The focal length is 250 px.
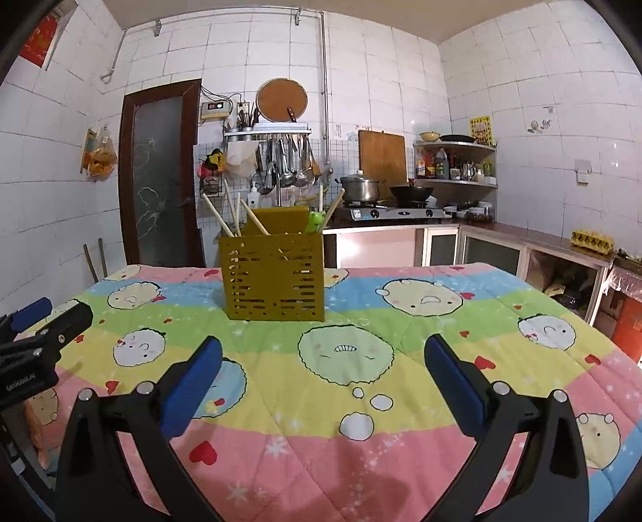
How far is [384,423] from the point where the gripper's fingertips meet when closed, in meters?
0.118

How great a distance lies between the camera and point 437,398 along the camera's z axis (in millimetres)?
187

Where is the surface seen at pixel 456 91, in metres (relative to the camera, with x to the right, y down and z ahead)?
(1.328, -1.696, 1.723)

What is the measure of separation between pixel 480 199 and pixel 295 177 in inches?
62.24

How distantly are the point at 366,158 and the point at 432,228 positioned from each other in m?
0.759

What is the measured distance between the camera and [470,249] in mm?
1441

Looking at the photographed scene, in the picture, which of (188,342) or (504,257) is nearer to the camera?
(188,342)

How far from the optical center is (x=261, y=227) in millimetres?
330

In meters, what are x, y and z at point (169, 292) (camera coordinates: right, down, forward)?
(-0.319, 0.060, 0.446)

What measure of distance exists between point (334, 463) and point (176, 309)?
365 millimetres

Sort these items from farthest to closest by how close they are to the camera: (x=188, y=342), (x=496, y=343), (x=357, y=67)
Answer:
(x=357, y=67), (x=188, y=342), (x=496, y=343)

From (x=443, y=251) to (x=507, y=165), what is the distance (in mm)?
984

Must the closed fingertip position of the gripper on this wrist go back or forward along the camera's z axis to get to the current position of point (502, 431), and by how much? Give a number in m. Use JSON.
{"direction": "back", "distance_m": 0.087}

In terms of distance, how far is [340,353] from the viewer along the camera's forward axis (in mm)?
273

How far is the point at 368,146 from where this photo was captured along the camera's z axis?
174.5cm

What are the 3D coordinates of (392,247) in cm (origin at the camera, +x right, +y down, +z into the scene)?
(42.0, -9.8, 143.9)

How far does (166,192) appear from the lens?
143.1 cm

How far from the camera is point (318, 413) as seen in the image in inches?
7.46

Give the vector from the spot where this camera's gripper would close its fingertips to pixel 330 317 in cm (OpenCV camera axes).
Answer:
(1.1, 4.4, 23.3)

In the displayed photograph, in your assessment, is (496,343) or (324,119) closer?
(496,343)

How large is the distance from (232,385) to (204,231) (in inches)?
62.07

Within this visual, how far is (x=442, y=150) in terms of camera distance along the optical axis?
175.1 centimetres

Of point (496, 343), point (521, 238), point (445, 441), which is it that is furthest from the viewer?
point (521, 238)

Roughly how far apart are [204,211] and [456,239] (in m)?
1.749

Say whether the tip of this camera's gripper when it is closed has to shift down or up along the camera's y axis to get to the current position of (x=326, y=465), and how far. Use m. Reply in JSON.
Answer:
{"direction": "down", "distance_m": 0.111}

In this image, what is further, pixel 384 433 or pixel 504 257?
pixel 504 257

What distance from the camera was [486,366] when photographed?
0.684 feet
